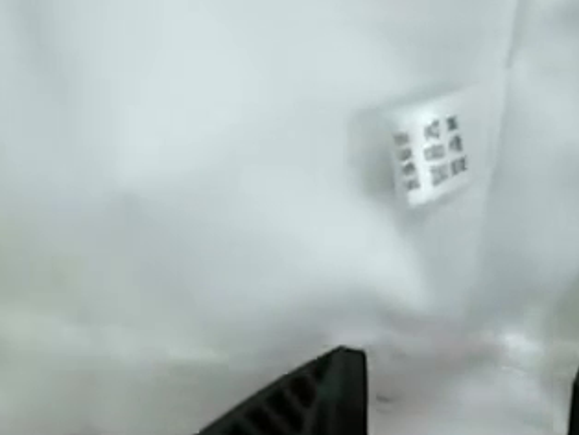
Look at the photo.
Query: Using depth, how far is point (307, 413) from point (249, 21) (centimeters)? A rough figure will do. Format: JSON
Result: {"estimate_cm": 7}
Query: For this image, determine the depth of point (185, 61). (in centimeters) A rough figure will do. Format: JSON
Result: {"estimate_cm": 15}
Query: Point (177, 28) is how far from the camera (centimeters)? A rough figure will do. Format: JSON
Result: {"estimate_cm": 15}
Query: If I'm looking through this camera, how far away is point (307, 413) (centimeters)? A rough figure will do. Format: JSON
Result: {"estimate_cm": 12}
